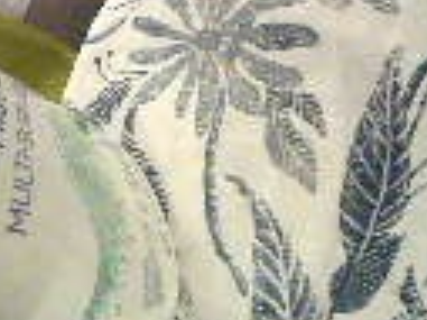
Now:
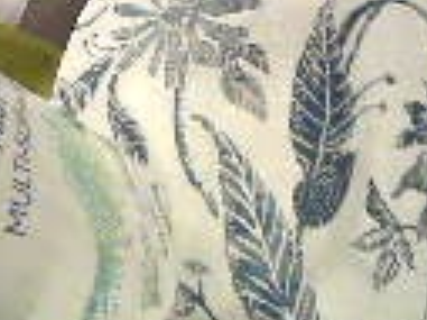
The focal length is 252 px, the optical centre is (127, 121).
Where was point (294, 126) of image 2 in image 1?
[345, 203]
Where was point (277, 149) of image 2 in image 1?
[322, 228]
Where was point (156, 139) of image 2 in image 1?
[181, 198]
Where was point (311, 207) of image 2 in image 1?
[346, 293]
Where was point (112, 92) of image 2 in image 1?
[129, 130]
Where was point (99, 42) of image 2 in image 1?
[114, 62]
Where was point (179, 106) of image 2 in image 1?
[212, 160]
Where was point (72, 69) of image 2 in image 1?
[81, 91]
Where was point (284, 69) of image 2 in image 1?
[341, 130]
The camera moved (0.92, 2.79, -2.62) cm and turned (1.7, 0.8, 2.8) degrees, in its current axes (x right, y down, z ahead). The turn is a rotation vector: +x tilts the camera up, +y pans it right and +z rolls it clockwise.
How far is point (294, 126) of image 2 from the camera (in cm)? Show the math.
Match in image 1: (345, 203)
Lens distortion: too large to triangulate
Depth by eye ≈ 10.3 cm
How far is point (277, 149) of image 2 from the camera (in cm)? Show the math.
Match in image 1: (322, 228)
Lens distortion: too large to triangulate
Depth by eye ≈ 10.5 cm
